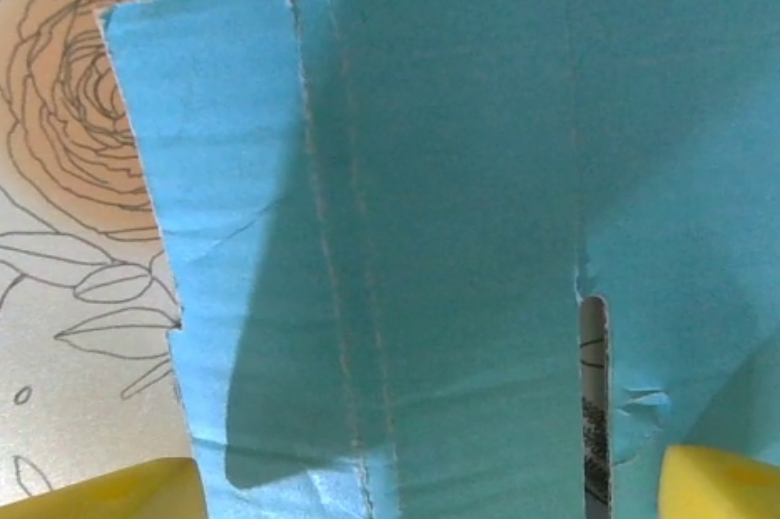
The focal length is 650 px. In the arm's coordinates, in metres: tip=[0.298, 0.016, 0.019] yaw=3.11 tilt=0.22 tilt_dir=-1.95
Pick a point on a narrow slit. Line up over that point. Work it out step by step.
Narrow slit: pixel (593, 419)
Spot straight below the gripper: (427, 482)
Gap right in the image ~ 0.026 m
Gap up in the image ~ 0.007 m
Image right, in the arm's axes = (cos(yaw), sin(yaw)) = (cos(3.11), sin(3.11)) = (-1.000, 0.032)
Image up, in the arm's axes = (-sin(yaw), cos(yaw)) = (-0.032, -1.000)
Move = gap right * image right + gap up * image up = 0.026 * (-1.000, 0.032) + 0.007 * (-0.032, -1.000) = (-0.026, -0.006) m
New position = tip + move = (0.298, 0.016) + (-0.026, -0.006) = (0.272, 0.010) m
Length of the move = sqrt((-0.026)**2 + (-0.006)**2) = 0.027 m
Lined up already (within 0.02 m)? 0.027 >= 0.02, so no
